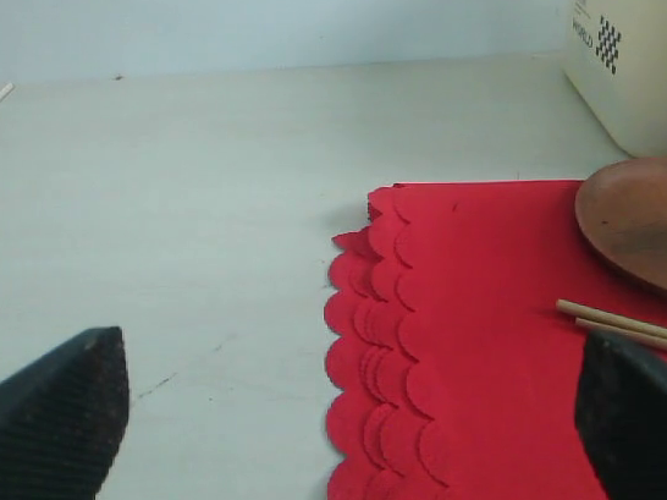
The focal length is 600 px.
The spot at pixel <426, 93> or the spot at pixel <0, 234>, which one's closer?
The spot at pixel <0, 234>.
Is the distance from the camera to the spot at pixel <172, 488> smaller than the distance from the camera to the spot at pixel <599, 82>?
Yes.
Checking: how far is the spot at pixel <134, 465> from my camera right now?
Around 27.6 centimeters.
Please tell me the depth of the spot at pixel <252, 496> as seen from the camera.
Around 26.0 centimeters.
